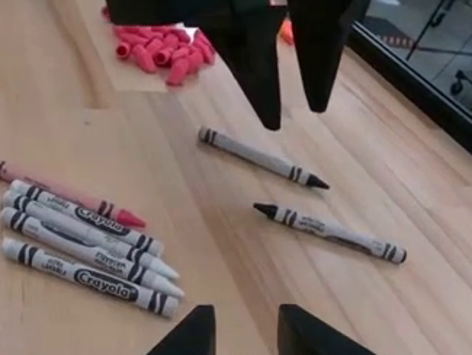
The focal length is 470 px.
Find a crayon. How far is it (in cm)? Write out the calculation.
Location: (253, 154)
Edge pixels: (198, 131), (329, 188)
Size in the image = sqrt((329 - 198)**2 + (188 - 131)**2) = 143 px
Physical size ~ 9.3 cm
Distance from the camera = focal length * physical size / size in the image = 470 * 9.3 / 143 = 30.6 cm
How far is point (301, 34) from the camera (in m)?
0.283
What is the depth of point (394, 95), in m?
0.457
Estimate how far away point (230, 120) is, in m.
0.344
